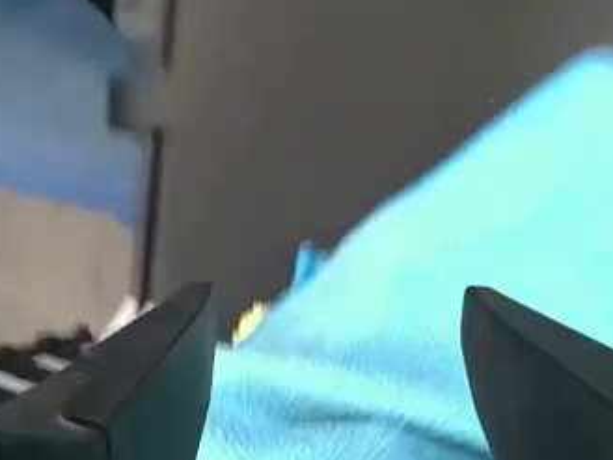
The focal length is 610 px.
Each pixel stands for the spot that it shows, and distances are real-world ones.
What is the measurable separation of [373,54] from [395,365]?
11.4 centimetres

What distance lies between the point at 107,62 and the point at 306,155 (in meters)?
0.457

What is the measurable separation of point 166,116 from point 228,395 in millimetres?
134

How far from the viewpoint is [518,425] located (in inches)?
3.46

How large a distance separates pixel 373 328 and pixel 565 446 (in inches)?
3.45

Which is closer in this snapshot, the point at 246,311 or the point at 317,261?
the point at 317,261

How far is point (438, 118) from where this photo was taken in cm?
20.6

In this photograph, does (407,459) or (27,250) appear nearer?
(407,459)

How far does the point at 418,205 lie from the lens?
17.5 cm

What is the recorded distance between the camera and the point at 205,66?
0.248 metres

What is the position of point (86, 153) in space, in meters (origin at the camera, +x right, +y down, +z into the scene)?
(-0.220, -0.076, 0.590)

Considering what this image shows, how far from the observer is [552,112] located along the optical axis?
166 millimetres

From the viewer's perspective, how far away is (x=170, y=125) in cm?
25.4

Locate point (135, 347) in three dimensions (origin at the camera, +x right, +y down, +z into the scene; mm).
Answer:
(-22, 15, 75)

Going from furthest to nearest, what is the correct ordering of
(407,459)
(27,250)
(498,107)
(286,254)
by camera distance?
(27,250), (286,254), (498,107), (407,459)

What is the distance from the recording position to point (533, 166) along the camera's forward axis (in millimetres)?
162

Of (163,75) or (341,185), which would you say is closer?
(341,185)

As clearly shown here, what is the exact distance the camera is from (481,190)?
0.166 meters

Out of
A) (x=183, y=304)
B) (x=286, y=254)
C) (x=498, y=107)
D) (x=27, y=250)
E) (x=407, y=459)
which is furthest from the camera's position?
(x=27, y=250)

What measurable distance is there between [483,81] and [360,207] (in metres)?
0.060

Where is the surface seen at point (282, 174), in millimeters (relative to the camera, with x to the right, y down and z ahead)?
(-10, -22, 233)

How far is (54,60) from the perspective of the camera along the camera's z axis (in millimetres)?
591

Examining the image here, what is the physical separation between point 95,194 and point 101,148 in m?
0.052
